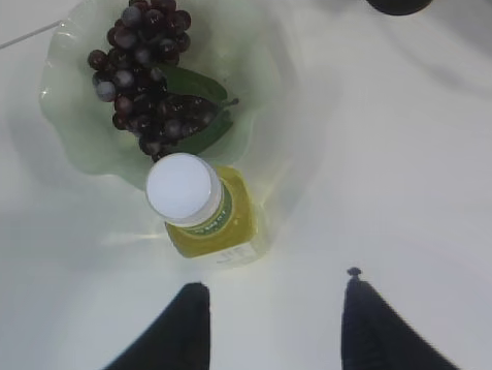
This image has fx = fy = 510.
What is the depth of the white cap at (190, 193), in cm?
28.9
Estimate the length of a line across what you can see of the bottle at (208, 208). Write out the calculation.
True span ≈ 6.0 cm
Edge pixels: (167, 229), (246, 190)
Apparent span = √((246 - 167)² + (229 - 190)²) = 88 px
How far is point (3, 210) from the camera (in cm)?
50.7
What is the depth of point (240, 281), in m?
0.469
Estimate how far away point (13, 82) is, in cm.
53.9
